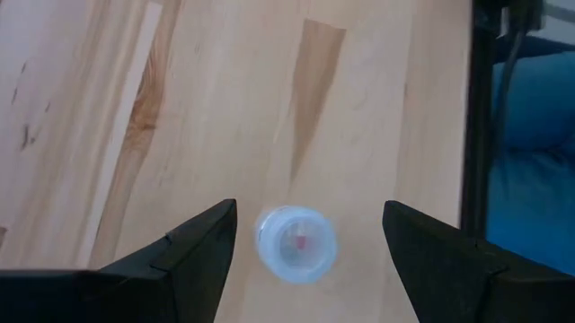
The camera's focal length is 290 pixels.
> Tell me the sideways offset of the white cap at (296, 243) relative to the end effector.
That's 0.2 inches to the left.
